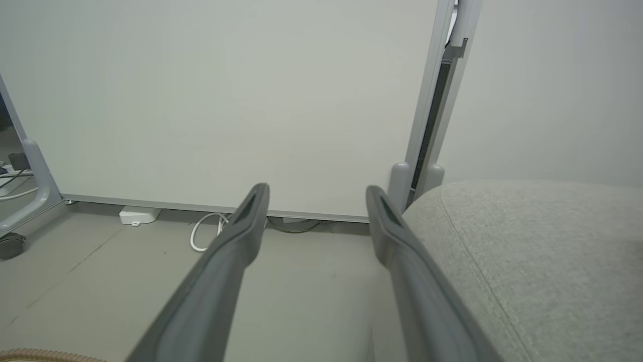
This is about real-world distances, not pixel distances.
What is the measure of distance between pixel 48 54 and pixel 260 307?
716mm

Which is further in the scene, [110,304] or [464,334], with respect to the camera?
[110,304]

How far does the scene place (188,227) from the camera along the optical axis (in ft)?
2.292

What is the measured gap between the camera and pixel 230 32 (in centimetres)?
46.3

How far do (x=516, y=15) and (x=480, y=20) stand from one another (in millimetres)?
63

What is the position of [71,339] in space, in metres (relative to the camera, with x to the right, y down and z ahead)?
(-0.448, 0.288, 0.413)

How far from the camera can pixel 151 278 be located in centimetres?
54.1

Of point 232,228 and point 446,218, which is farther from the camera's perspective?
point 446,218

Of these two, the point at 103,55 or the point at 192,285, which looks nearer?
the point at 192,285

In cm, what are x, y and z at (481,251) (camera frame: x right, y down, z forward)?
(12.6, 5.5, 18.7)

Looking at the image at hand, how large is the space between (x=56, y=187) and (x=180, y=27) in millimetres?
612

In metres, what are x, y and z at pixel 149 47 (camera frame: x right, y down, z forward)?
(-0.344, -0.269, 0.483)

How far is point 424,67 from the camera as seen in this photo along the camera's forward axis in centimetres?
47.4

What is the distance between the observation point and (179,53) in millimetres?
486

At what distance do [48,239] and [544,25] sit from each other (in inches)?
48.75

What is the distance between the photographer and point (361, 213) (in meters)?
0.648

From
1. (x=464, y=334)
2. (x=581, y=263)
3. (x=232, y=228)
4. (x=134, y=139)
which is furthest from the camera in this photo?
(x=134, y=139)

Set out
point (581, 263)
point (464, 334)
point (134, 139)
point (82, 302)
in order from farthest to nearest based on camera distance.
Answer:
point (134, 139) > point (82, 302) > point (581, 263) > point (464, 334)

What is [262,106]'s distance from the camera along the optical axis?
1.730 feet

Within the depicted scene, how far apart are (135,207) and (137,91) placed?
353 millimetres

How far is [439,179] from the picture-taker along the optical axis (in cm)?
58.1

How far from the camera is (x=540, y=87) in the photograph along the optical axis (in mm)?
470

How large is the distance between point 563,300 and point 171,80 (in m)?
0.656
